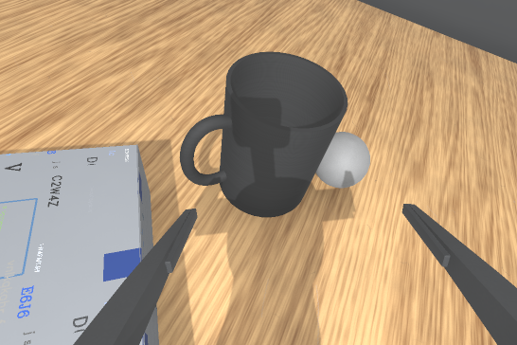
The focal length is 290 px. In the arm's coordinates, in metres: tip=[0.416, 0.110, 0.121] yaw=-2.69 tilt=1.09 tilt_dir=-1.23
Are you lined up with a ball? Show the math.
Ball: pixel (345, 161)
Spot straight below the gripper: (263, 279)
Offset right in the image ~ 0.066 m
Offset up in the image ~ 0.096 m
Image right, in the arm's axes = (cos(yaw), sin(yaw)) = (cos(-2.69), sin(-2.69)) = (-0.900, -0.436)
Image up, in the arm's axes = (-sin(yaw), cos(yaw)) = (0.436, -0.900)
Move = offset right * image right + offset up * image up = 0.066 * (-0.900, -0.436) + 0.096 * (0.436, -0.900) = (-0.018, -0.115) m
New position = tip + move = (0.416, 0.110) + (-0.018, -0.115) = (0.398, -0.005) m
Distance to move = sqrt((-0.018)**2 + (-0.115)**2) = 0.116 m
Lined up (within 0.02 m)? 0.116 >= 0.02, so no
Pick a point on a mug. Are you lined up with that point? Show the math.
Mug: pixel (261, 147)
Spot straight below the gripper: (263, 279)
Offset right in the image ~ -0.018 m
Offset up in the image ~ 0.060 m
Image right, in the arm's axes = (cos(yaw), sin(yaw)) = (cos(-2.69), sin(-2.69)) = (-0.900, -0.436)
Image up, in the arm's axes = (-sin(yaw), cos(yaw)) = (0.436, -0.900)
Move = offset right * image right + offset up * image up = -0.018 * (-0.900, -0.436) + 0.060 * (0.436, -0.900) = (0.042, -0.046) m
New position = tip + move = (0.416, 0.110) + (0.042, -0.046) = (0.458, 0.064) m
Distance to move = sqrt(0.042**2 + (-0.046)**2) = 0.062 m
Lined up (within 0.02 m)? 0.062 >= 0.02, so no
